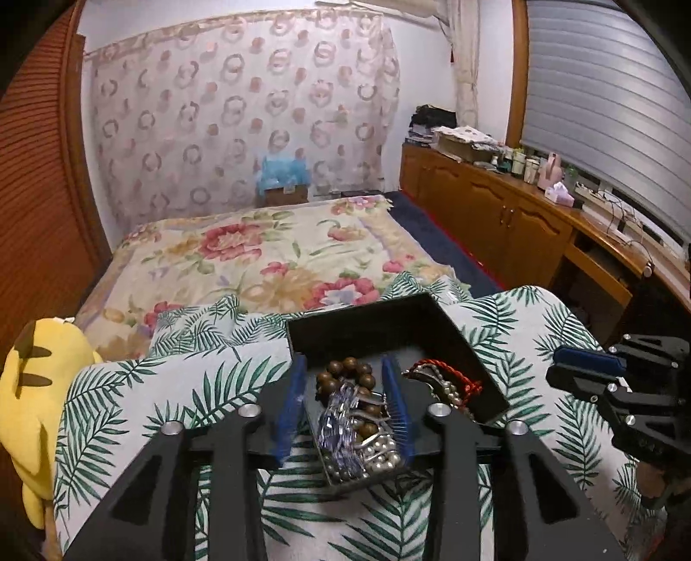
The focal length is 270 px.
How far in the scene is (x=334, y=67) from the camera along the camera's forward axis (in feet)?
4.514

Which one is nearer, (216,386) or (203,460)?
(203,460)

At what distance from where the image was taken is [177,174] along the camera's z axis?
148.0 centimetres

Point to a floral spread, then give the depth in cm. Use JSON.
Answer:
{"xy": [259, 250], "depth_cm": 92.7}

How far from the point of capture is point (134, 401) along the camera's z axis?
180mm

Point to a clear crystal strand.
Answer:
[341, 414]

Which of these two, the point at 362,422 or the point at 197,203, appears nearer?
the point at 362,422

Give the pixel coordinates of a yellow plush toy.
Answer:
[39, 389]

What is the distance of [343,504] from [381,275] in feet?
2.340

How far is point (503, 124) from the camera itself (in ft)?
4.468

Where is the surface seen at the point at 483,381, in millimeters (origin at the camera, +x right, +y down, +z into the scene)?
(102, 64, 168)

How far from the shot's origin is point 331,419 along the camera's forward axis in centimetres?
15.8

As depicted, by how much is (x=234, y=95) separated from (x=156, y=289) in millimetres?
1454

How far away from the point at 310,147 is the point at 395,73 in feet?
3.052

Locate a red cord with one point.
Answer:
[449, 371]

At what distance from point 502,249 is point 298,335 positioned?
1.454 metres

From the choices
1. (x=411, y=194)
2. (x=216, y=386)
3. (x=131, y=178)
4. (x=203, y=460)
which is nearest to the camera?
(x=203, y=460)

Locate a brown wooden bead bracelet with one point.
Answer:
(346, 371)

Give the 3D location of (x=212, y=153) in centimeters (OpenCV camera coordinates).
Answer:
(-93.1, -98.5, 150.3)

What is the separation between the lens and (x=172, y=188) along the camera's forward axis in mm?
1523

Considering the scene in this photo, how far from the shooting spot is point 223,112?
4.437 feet

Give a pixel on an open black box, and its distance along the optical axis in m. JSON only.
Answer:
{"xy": [432, 311], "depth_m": 0.223}

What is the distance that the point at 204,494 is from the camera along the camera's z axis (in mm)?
133
